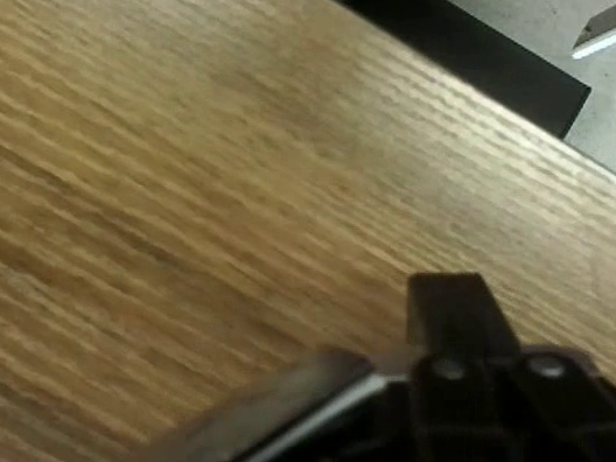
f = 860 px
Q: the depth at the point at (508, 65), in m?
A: 0.885 m
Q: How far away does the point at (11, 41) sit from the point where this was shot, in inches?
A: 7.2 in
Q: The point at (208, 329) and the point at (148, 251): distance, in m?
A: 0.021 m
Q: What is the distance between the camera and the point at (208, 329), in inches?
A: 7.4 in
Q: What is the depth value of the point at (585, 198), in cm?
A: 19.0 cm
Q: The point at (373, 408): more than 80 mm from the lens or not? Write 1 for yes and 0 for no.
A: 1
